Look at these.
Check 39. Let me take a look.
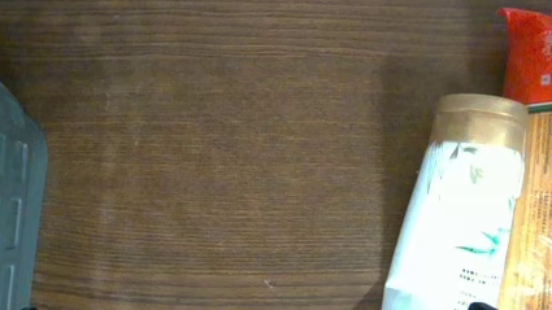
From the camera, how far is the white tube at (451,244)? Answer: 23.4 cm
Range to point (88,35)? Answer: 29.0 cm
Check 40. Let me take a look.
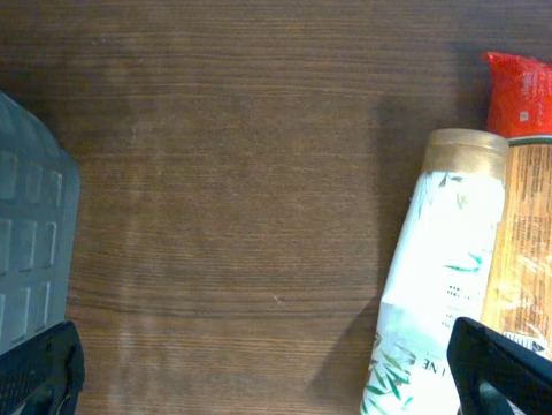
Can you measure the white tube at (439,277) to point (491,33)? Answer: 18.9 cm
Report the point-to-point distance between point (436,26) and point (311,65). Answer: 9.9 cm
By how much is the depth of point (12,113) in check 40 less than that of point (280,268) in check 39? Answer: 7.5 cm
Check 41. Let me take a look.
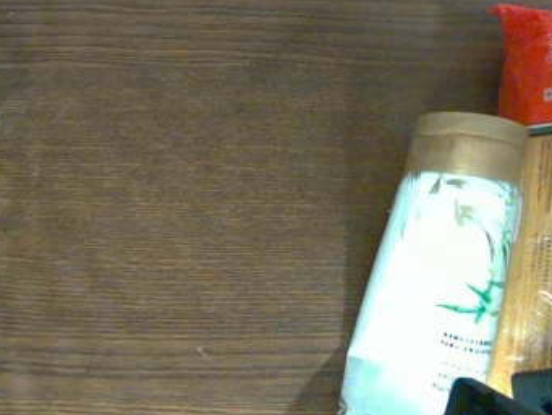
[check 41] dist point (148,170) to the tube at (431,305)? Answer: 15.0 cm
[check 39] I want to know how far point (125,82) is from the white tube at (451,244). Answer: 22.8 cm
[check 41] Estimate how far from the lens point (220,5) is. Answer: 28.5 cm
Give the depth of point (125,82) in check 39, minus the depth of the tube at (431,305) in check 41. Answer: 4.2 cm
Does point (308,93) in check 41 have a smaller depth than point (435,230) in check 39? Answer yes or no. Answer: no
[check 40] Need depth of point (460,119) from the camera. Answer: 27.5 cm
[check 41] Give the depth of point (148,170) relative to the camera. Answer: 26.9 cm
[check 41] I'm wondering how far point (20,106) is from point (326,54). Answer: 16.5 cm
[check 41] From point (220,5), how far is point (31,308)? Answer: 18.9 cm
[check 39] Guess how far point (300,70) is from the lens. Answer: 28.5 cm
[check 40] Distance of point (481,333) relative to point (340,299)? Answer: 18.4 cm
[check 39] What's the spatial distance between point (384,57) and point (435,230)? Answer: 11.8 cm
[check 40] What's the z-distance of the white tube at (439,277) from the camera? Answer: 23.2 cm
